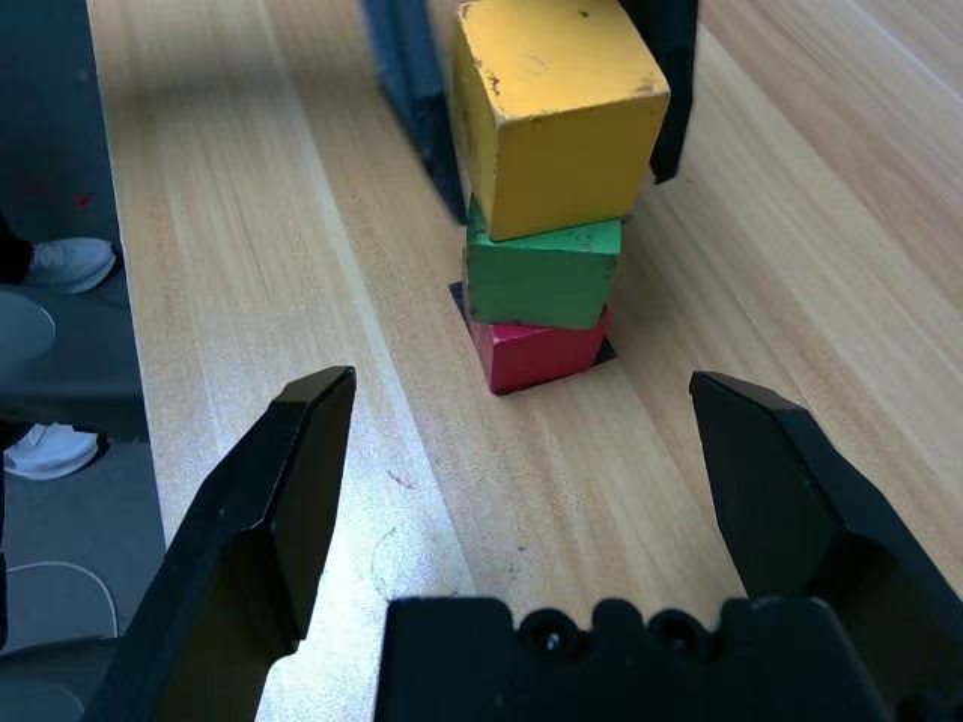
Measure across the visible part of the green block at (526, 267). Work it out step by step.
Real size: about 4.1 cm
Edge pixels: (465, 258), (611, 280)
Size in pixels = sqrt((611 - 465)^2 + (280 - 258)^2) = 148 px
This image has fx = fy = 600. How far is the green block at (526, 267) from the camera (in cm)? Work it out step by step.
Distance from the camera = focal length * real size / size in pixels = 600 * 4.1 / 148 = 16.6 cm
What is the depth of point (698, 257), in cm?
25.3
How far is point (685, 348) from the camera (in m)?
0.231
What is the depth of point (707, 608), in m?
0.183
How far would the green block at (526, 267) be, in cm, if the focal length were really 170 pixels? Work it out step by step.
Distance from the camera = focal length * real size / size in pixels = 170 * 4.1 / 148 = 4.7 cm
